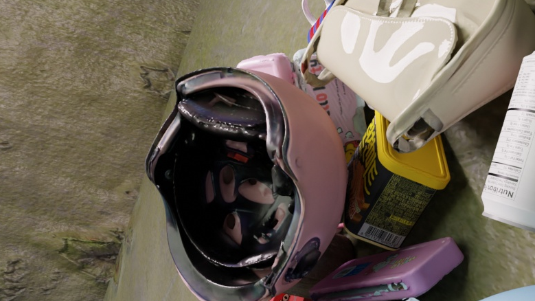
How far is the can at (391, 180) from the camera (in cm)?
66.4
